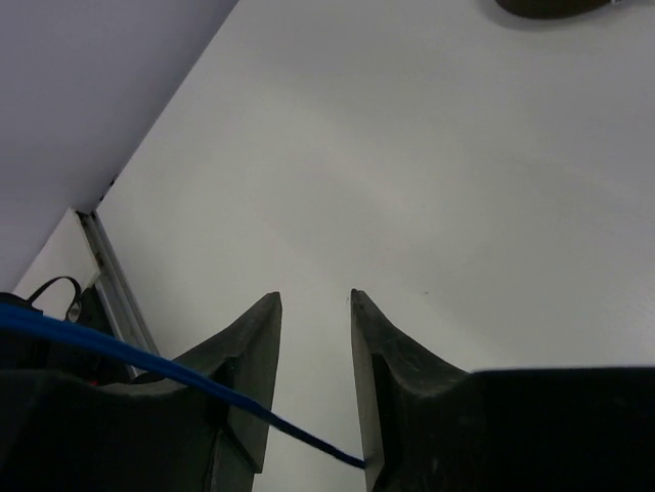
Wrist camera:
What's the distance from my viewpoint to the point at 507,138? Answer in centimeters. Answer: Approximately 27.4 cm.
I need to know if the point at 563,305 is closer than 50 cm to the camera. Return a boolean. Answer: True
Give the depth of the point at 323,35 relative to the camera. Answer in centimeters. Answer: Approximately 41.9 cm.
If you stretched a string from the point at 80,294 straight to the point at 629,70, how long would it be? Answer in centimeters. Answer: Approximately 60.6 cm.
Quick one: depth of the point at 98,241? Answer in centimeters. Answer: Approximately 55.4 cm.
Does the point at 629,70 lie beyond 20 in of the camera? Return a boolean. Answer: False
